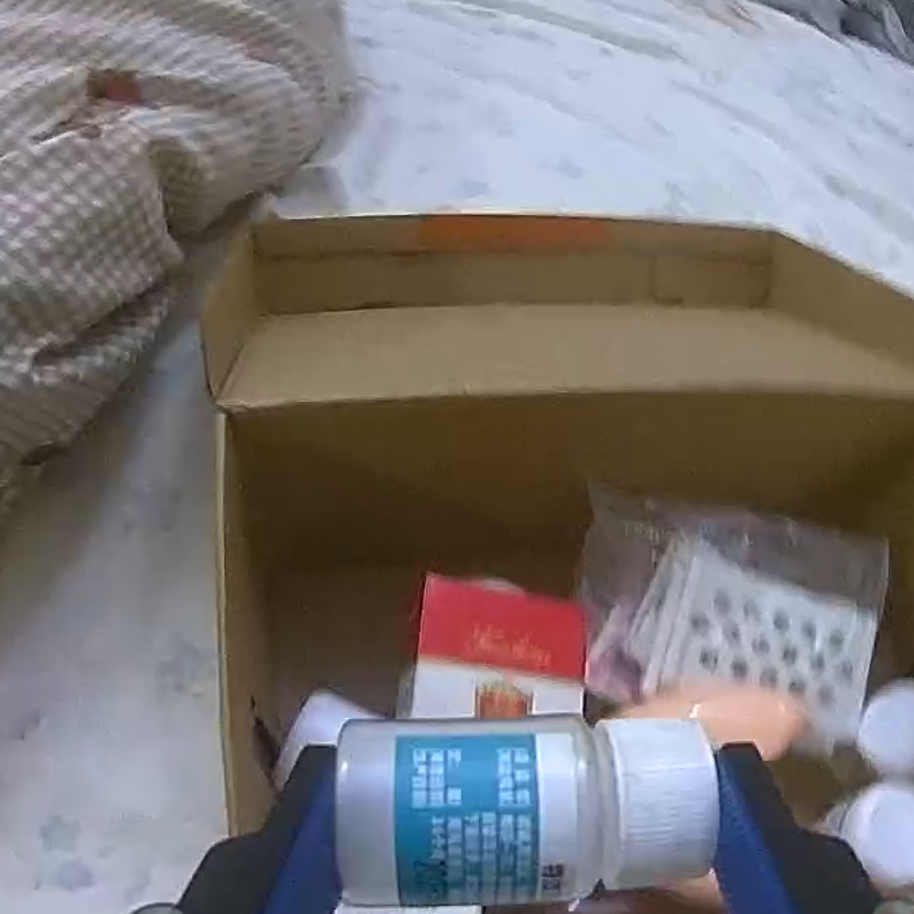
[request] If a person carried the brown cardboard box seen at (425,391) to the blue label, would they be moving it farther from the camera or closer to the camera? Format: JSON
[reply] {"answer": "closer"}
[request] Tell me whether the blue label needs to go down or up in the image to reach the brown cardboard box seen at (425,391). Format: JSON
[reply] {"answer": "up"}
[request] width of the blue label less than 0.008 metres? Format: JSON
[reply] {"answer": false}
